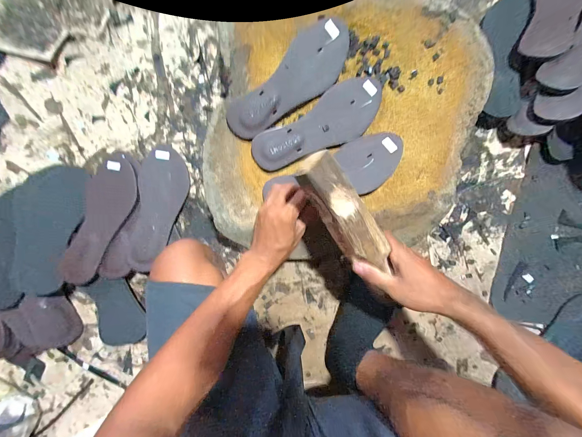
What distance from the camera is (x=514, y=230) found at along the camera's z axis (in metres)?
0.49

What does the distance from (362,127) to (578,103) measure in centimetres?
36.5

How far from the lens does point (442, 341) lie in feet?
1.64

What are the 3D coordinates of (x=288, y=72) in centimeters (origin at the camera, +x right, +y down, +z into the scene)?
(-0.4, -24.2, 41.4)

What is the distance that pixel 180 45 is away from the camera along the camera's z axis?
0.50m

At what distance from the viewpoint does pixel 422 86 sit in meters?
0.43

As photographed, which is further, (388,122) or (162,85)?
(162,85)

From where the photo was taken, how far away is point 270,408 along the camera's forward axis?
0.34 meters

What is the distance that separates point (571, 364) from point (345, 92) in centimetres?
44.2

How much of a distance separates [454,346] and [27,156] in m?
0.95

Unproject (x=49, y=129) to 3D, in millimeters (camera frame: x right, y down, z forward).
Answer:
(-496, -183, 509)

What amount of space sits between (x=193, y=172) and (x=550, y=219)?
28.24 inches

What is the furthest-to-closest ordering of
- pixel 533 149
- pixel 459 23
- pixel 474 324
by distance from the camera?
pixel 533 149 → pixel 459 23 → pixel 474 324

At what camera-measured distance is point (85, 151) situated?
51.4 centimetres

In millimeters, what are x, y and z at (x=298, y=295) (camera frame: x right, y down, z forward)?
(15, 159, 511)

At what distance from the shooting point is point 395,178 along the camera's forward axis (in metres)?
0.43

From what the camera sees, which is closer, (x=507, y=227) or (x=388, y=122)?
(x=388, y=122)

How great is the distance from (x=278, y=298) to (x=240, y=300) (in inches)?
7.79

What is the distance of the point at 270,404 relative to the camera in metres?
0.35

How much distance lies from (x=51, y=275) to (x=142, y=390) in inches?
15.22

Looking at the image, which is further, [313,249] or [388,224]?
[313,249]

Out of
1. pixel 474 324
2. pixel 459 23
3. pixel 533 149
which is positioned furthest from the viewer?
pixel 533 149

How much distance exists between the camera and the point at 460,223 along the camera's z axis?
505mm
